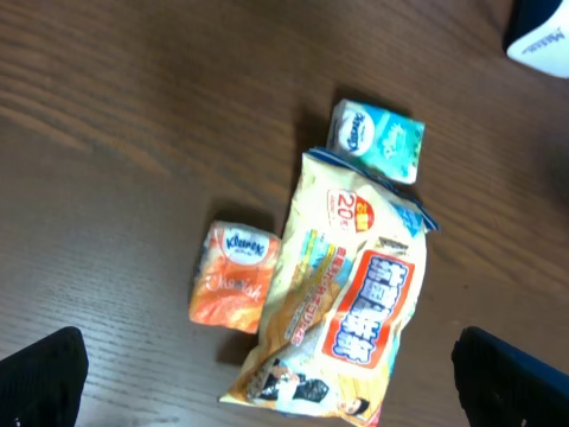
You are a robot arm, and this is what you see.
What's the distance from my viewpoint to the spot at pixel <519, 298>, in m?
0.419 m

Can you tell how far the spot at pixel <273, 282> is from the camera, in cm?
28.9 cm

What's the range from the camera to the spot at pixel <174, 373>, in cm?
30.1 cm

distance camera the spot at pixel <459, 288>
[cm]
39.1 cm

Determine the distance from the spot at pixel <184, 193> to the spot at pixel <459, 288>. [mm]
284 mm

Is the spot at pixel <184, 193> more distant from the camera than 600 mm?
nope

